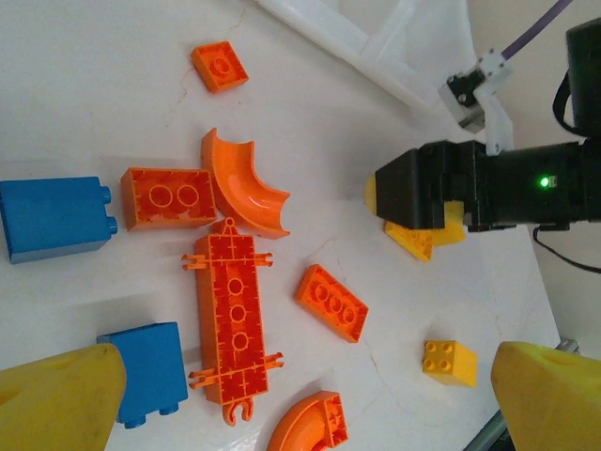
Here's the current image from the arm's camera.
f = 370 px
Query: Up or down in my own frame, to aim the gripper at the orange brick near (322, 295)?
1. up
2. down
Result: 2
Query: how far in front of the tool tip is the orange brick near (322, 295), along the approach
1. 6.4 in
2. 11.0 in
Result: 1
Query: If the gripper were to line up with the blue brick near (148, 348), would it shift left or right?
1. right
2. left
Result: 2
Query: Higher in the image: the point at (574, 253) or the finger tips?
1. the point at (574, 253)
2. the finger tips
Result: 1
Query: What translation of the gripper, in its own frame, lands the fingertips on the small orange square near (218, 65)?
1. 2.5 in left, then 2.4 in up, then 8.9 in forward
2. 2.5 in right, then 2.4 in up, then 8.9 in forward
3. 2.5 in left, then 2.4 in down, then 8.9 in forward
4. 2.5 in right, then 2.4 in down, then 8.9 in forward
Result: 1
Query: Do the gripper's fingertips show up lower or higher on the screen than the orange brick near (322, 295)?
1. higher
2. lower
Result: 2
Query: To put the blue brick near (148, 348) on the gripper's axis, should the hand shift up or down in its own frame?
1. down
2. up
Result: 1
